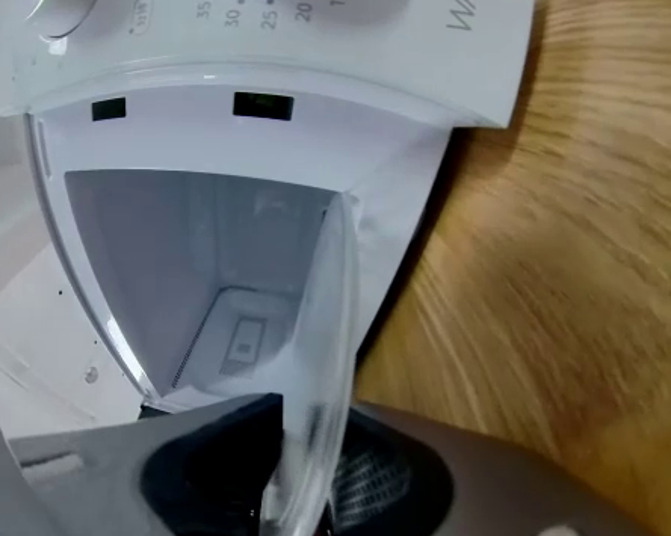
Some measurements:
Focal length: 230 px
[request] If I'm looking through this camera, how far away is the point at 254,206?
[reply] 351 millimeters.
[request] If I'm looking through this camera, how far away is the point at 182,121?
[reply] 78 millimeters.
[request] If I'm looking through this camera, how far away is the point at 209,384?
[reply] 271 millimeters.
